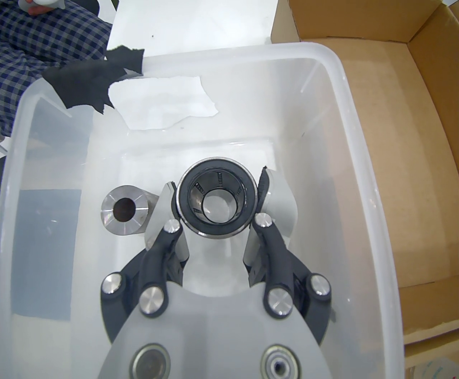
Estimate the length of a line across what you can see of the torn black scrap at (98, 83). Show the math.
True size ~ 2.9 cm
Edge pixels: (92, 59), (105, 104)
Size in the image = sqrt((105 - 92)**2 + (104 - 59)**2) = 47 px
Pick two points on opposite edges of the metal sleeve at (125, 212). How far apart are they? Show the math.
True size ~ 3.7 cm
Edge pixels: (116, 234), (136, 186)
Size in the image = sqrt((136 - 116)**2 + (234 - 186)**2) = 52 px
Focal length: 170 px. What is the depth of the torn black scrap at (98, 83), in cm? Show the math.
Depth = focal length * true size / size in the image = 170 * 2.9 / 47 = 10.5 cm
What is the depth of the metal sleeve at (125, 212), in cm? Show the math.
Depth = focal length * true size / size in the image = 170 * 3.7 / 52 = 12.1 cm
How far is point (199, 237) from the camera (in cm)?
16.8
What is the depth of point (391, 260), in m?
0.069
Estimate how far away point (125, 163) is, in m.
0.187
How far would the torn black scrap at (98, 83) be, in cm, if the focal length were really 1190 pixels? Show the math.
Depth = focal length * true size / size in the image = 1190 * 2.9 / 47 = 73.4 cm
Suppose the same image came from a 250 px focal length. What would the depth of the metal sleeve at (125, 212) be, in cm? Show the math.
Depth = focal length * true size / size in the image = 250 * 3.7 / 52 = 17.8 cm
